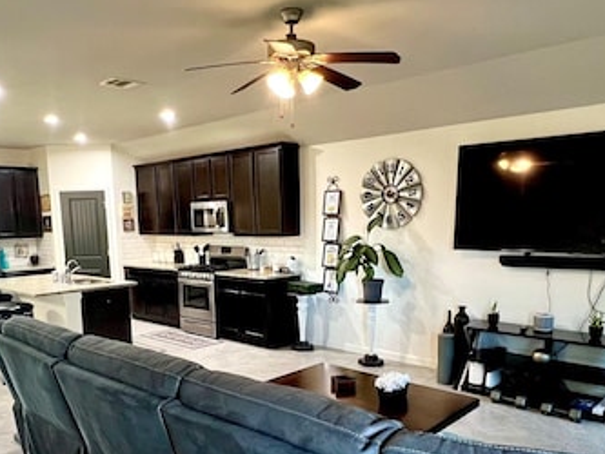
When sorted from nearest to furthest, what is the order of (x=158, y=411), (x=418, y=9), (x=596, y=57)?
(x=158, y=411) < (x=418, y=9) < (x=596, y=57)

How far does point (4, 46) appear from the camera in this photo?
335 cm

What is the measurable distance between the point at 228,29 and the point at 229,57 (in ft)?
1.79

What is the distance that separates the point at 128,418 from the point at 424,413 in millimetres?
1656

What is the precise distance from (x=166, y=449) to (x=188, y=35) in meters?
2.56

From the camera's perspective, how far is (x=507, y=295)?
476cm

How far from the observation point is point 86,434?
84.6 inches

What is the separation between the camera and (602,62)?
390 cm

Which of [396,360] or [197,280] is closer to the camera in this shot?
[396,360]

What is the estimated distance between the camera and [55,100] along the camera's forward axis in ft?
15.9

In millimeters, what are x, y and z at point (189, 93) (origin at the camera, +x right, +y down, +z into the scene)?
(-1033, -1168, 4806)

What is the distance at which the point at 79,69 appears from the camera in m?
3.93

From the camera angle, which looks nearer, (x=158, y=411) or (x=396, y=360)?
(x=158, y=411)

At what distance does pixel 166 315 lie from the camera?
712cm

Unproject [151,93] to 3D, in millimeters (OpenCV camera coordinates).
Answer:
(-1365, -1160, 4747)

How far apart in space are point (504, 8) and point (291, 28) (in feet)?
3.87

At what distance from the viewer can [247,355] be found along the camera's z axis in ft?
18.4

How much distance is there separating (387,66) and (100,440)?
337cm

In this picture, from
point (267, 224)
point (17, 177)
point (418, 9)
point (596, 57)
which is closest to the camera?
point (418, 9)

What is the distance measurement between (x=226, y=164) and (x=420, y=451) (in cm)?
574

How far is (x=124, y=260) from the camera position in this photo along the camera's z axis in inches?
305

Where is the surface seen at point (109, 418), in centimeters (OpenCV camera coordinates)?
(-75, 74, 188)

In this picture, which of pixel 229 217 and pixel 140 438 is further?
pixel 229 217
